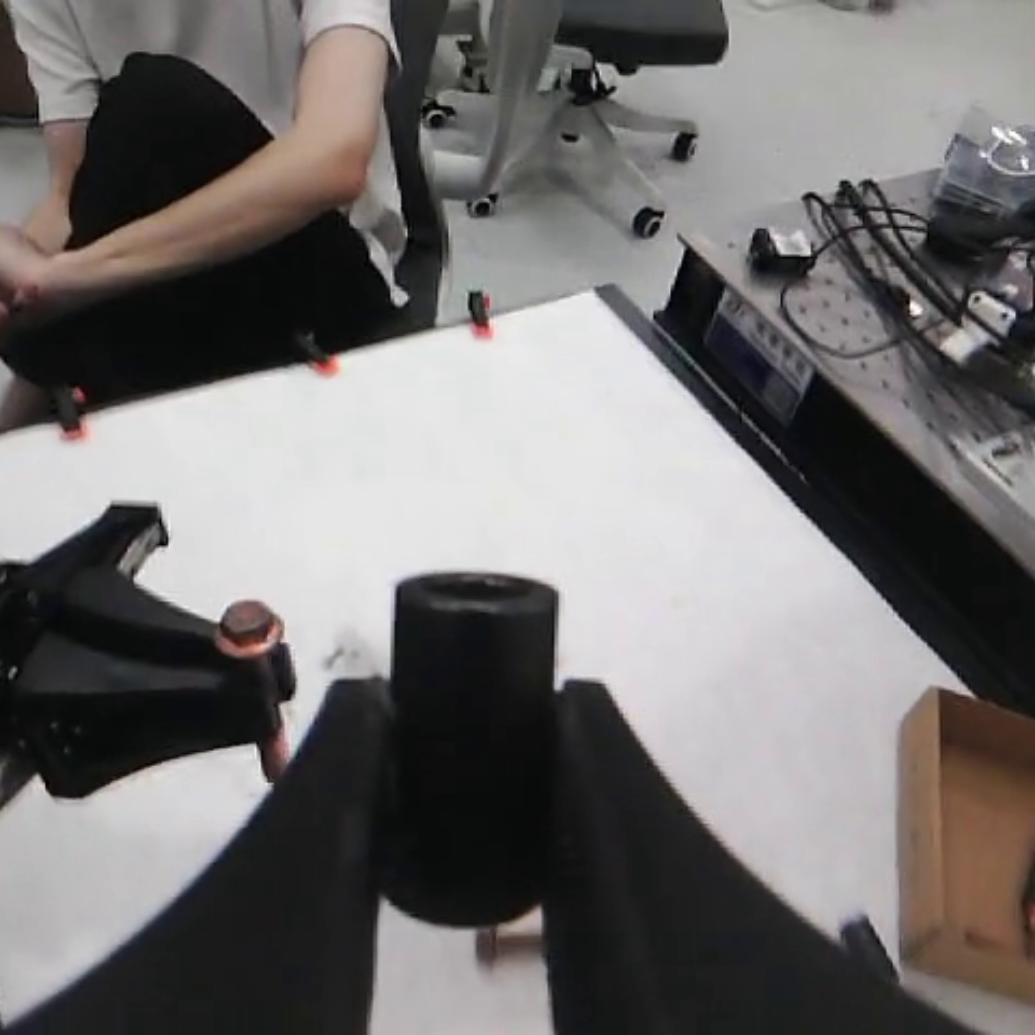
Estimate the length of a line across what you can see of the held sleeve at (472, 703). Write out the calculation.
Actual size ≈ 3.5 cm
Edge pixels: (468, 926), (475, 574)
Apparent size = √((475 − 468)² + (926 − 574)²) = 352 px
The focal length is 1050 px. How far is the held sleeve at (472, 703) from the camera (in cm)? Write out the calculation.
Depth = focal length × actual size ÷ apparent size = 1050 × 3.5 ÷ 352 = 10.4 cm
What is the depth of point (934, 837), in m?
0.58
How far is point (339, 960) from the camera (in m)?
0.07
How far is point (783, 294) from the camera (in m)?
0.88
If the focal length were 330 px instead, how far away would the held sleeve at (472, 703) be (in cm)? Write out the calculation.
Depth = focal length × actual size ÷ apparent size = 330 × 3.5 ÷ 352 = 3.3 cm
